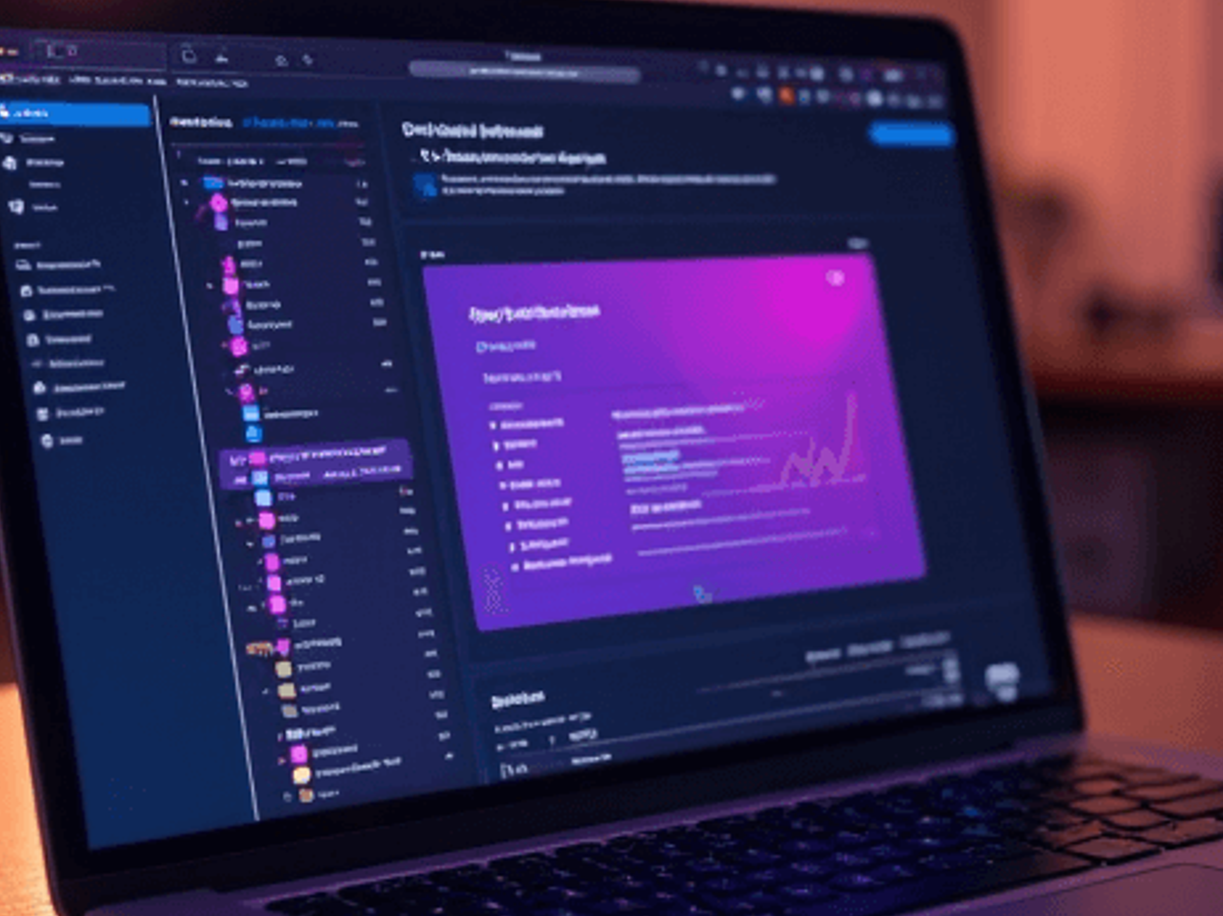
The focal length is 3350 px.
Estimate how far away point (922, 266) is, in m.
0.99
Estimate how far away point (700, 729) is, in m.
0.90
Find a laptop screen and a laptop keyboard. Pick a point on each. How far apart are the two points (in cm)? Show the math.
Laptop screen: at (491, 411), depth ~ 87.8 cm
Laptop keyboard: at (784, 867), depth ~ 81.2 cm
Offset in the image plane ~ 13.4 cm
Depth offset = 87.8 - 81.2 = 6.6 cm
Total distance = sqrt(offset in the image plane**2 + depth offset**2) = sqrt(13.4**2 + 6.6**2) = 14.9 cm
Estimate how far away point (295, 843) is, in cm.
82.2
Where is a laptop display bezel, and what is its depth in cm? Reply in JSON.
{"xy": [498, 800], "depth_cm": 86.0}
